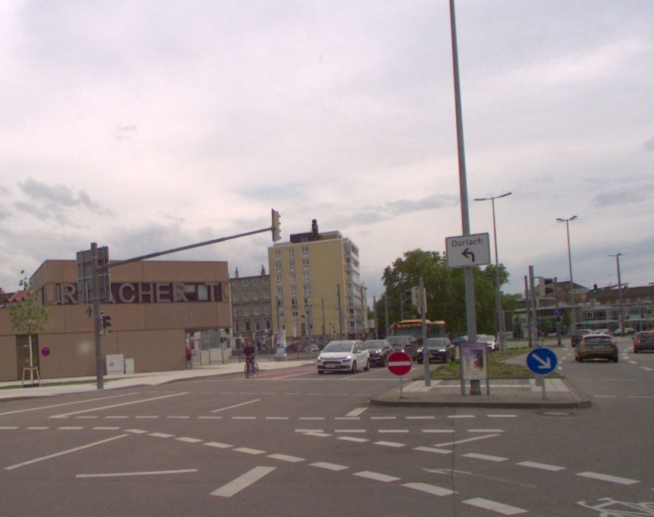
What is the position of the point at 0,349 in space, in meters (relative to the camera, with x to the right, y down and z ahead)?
(-19.78, 5.20, 31.08)

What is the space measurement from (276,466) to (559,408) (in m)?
8.09

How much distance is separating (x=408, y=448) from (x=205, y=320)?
32660 millimetres

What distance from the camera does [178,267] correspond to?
3891 cm

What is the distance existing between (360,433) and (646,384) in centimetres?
1216

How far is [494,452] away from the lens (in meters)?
8.08

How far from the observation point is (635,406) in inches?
525

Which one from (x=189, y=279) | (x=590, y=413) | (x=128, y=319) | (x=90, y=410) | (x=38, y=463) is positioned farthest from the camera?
(x=189, y=279)

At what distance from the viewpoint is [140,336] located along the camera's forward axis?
120 feet

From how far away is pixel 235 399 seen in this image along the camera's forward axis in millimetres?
15595

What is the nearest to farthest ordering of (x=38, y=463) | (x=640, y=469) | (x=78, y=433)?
(x=38, y=463) → (x=640, y=469) → (x=78, y=433)

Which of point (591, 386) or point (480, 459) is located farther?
point (591, 386)

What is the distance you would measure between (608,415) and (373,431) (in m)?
4.61

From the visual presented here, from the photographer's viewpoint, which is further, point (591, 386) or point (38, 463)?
point (591, 386)

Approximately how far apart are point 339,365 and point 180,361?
46.6 ft

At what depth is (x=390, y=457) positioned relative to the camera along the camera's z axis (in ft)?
24.7

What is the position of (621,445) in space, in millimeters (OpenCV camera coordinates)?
(3736, 2504, 8647)

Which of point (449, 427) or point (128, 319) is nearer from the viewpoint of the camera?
point (449, 427)

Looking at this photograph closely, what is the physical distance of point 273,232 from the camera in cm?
2143

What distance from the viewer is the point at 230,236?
71.8 ft

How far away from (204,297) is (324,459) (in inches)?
1330

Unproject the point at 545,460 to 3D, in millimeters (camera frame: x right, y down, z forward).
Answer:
(2485, 2409, 7498)

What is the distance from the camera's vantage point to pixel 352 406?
13.9 m
